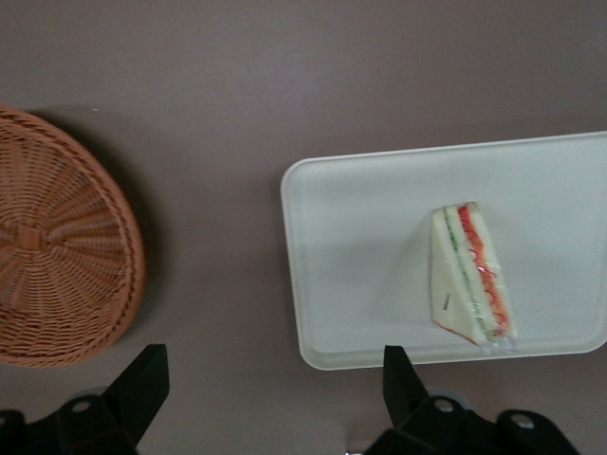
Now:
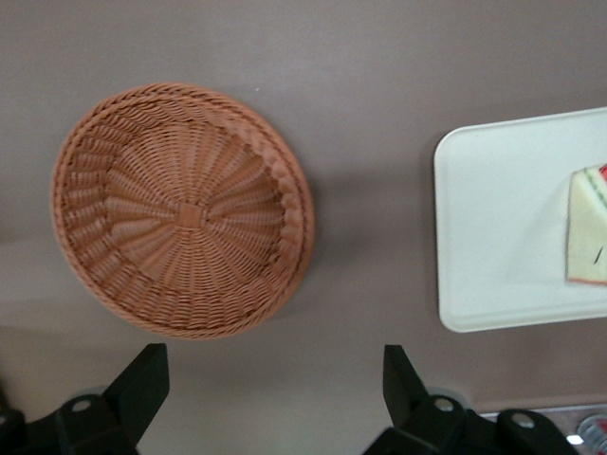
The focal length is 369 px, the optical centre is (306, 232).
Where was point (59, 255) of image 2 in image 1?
out of view
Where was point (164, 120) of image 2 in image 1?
out of view
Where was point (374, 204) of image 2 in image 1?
[225, 233]
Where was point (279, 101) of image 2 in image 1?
[119, 123]
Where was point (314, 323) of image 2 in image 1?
[174, 352]
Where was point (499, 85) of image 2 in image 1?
[348, 116]
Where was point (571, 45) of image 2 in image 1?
[420, 79]
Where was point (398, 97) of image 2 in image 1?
[243, 124]
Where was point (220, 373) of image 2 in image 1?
hidden
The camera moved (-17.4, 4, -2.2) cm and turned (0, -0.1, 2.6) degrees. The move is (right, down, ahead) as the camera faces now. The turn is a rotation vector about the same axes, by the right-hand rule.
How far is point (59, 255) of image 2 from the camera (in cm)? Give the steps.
Match in image 1: out of view, so can't triangulate
Estimated depth ≈ 47.8 cm
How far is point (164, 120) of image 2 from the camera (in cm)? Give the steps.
Match in image 1: out of view, so can't triangulate
Estimated depth ≈ 40.4 cm
